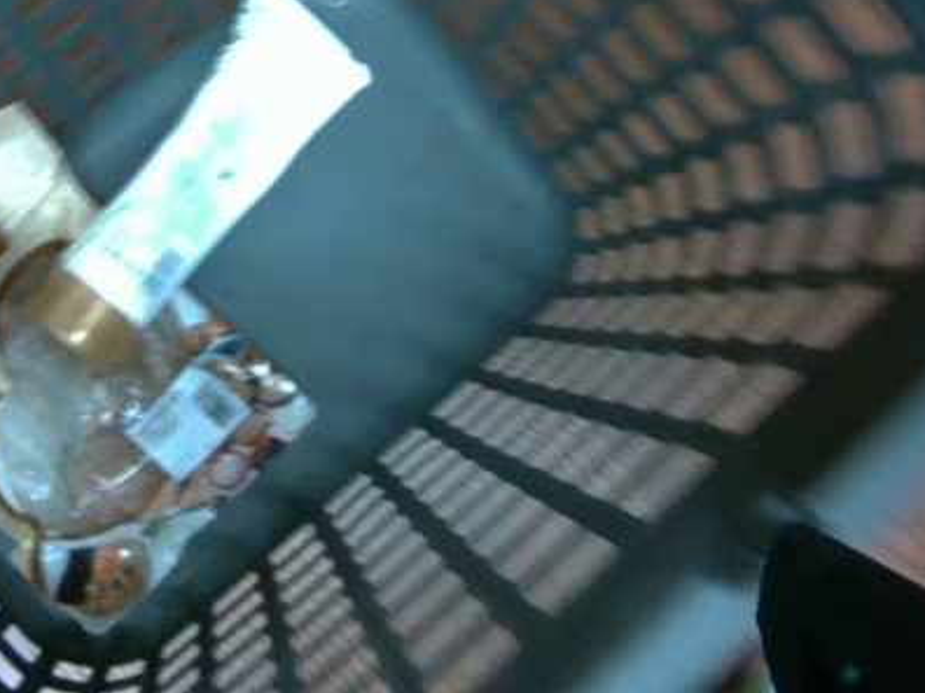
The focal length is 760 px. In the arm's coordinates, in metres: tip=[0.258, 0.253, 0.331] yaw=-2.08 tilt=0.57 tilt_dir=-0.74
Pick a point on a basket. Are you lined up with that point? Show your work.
Basket: pixel (615, 271)
Going straight down, the gripper lands at: (263, 414)
Error right in the picture ≈ 0.167 m
Error up in the picture ≈ 0.073 m
Picture right, in the arm's axes = (cos(yaw), sin(yaw)) = (cos(-2.08), sin(-2.08)) = (-0.487, -0.873)
Picture up, in the arm's axes = (-sin(yaw), cos(yaw)) = (0.873, -0.487)
Move = error right * picture right + error up * picture up = 0.167 * (-0.487, -0.873) + 0.073 * (0.873, -0.487) = (-0.018, -0.181) m
New position = tip + move = (0.258, 0.253) + (-0.018, -0.181) = (0.240, 0.072) m
Length of the move = sqrt((-0.018)^2 + (-0.181)^2) = 0.182 m
Lined up (within 0.02 m)? 0.182 >= 0.02, so no
